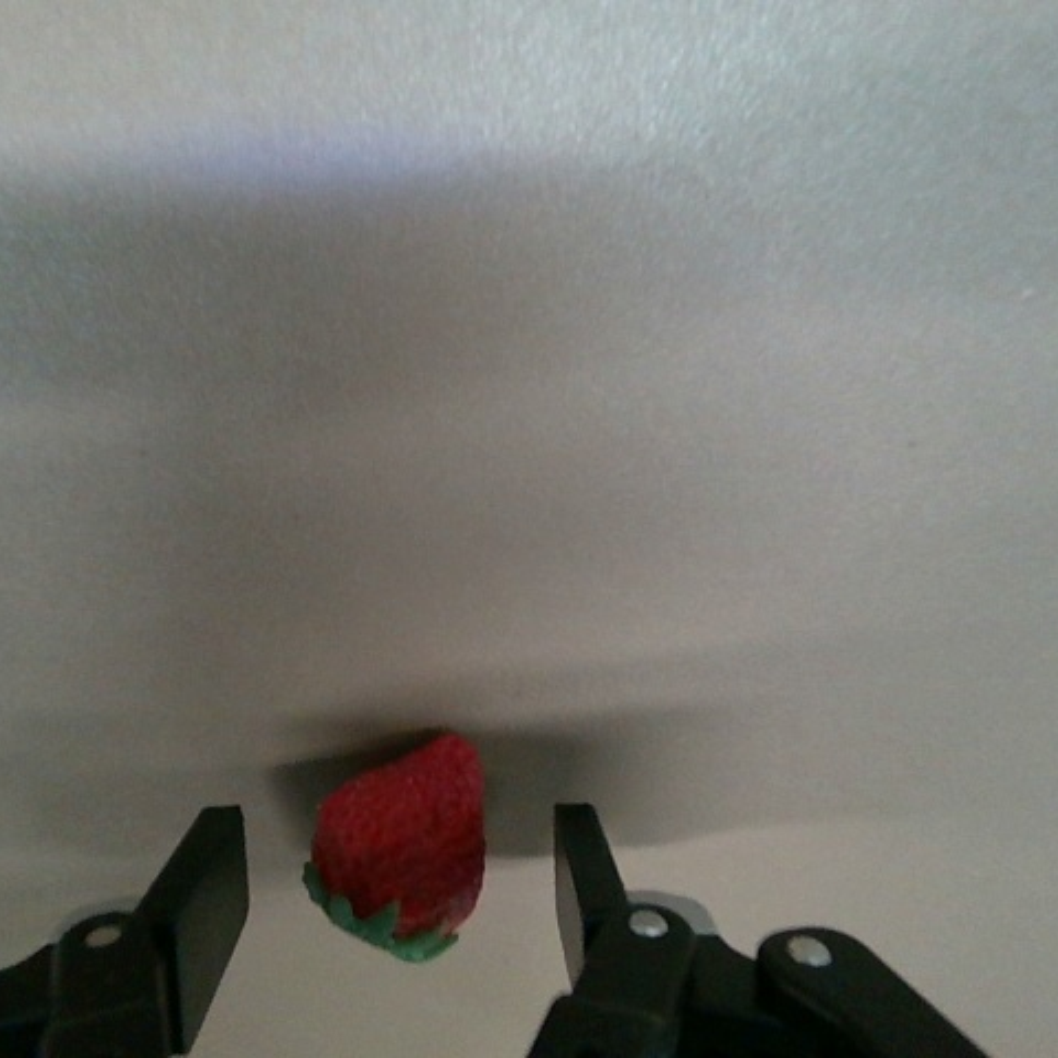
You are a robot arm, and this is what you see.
Prompt: Tell me if the strawberry would slide into a 0.56 inches opening without touching the sides.
Response: No.

Prompt: Distance of the strawberry from the lens? Round it. Write numbers in words.
Response: Six inches.

